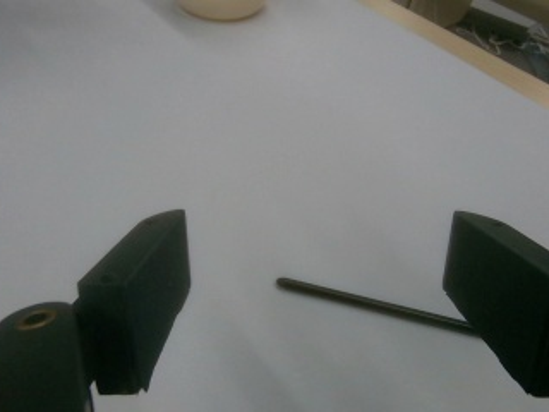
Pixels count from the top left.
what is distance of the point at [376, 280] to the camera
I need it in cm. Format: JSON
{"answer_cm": 21.6}
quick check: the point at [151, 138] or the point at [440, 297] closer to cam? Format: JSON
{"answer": "point at [440, 297]"}
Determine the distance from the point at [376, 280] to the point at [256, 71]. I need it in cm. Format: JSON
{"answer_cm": 22.0}
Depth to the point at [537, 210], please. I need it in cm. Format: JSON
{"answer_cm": 26.6}
